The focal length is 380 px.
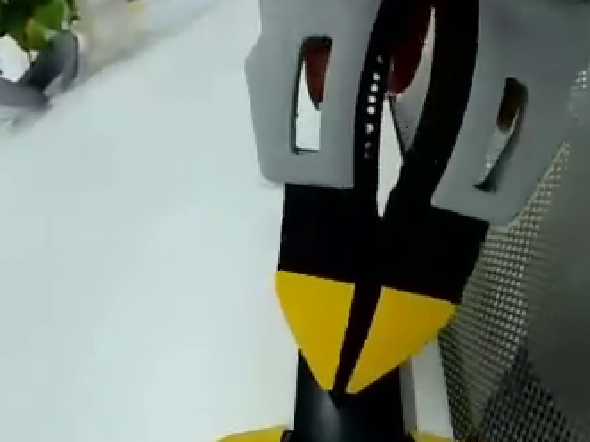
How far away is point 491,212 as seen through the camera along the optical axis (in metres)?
0.08

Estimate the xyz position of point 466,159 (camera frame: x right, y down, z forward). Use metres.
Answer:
(0.039, -0.015, 0.080)

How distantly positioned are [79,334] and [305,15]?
18.0cm

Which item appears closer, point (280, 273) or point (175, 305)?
point (280, 273)

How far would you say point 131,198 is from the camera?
243 millimetres

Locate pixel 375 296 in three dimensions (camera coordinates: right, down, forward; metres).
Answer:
(0.022, 0.021, 0.100)

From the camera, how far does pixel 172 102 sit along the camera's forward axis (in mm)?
350

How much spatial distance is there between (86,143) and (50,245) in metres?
0.14

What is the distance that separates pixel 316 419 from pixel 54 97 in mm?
572

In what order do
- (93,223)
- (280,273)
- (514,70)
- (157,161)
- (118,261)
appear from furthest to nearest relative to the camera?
(157,161) > (93,223) > (118,261) > (280,273) > (514,70)

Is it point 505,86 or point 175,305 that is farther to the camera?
point 175,305

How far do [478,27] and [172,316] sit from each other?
168 millimetres

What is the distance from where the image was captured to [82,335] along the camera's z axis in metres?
0.17

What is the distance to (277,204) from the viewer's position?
0.721 ft

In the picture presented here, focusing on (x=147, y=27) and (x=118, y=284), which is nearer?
(x=118, y=284)

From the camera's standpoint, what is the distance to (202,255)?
7.76 inches

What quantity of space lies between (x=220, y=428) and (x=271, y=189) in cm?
14.1

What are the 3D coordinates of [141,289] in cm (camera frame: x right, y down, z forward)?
(-8.1, 3.4, 18.5)

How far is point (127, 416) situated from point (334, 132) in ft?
0.46

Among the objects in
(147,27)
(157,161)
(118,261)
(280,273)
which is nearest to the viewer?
(280,273)

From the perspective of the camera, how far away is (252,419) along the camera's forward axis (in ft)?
0.43

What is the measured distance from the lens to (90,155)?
0.30 metres

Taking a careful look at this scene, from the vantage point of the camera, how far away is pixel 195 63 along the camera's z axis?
43.8 cm
